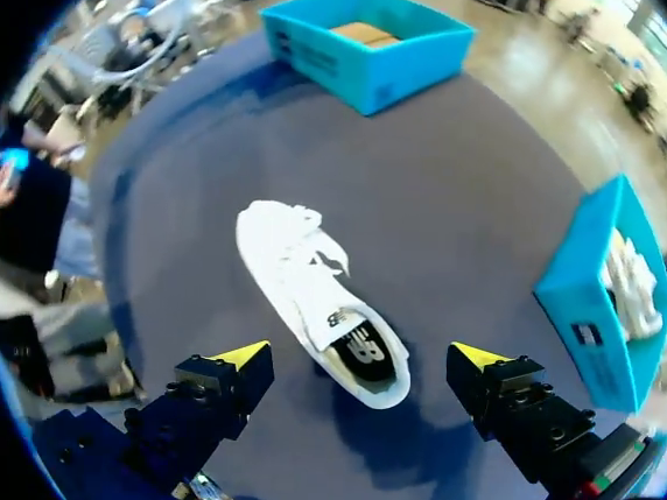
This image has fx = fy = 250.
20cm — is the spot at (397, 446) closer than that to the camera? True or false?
false
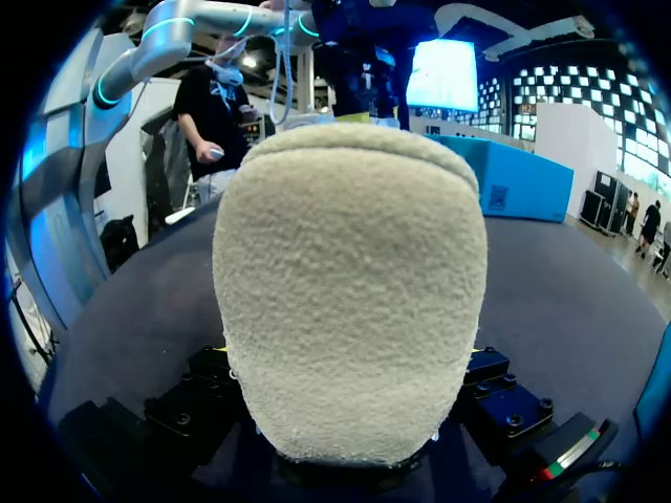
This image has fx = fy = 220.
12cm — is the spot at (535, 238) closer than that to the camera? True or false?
false
